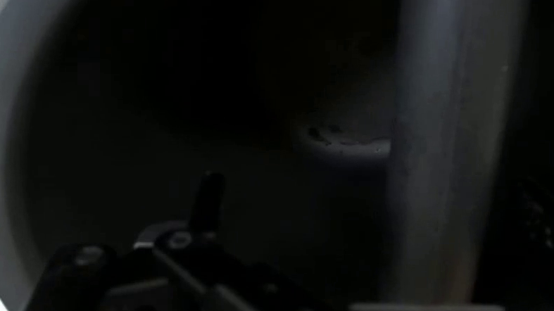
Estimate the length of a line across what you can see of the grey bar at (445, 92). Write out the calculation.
Real size ≈ 2.5 cm
Opposite edges: (397, 89), (510, 98)
Size in the image = √((510 - 397)² + (98 - 89)²) = 113 px
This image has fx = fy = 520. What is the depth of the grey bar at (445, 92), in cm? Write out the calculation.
Distance = focal length · real size / size in the image = 520 · 2.5 / 113 = 11.5 cm
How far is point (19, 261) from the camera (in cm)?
12.6
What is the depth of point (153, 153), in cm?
17.7
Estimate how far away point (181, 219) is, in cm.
18.7
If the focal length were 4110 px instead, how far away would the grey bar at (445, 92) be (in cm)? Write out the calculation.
Distance = focal length · real size / size in the image = 4110 · 2.5 / 113 = 90.9 cm
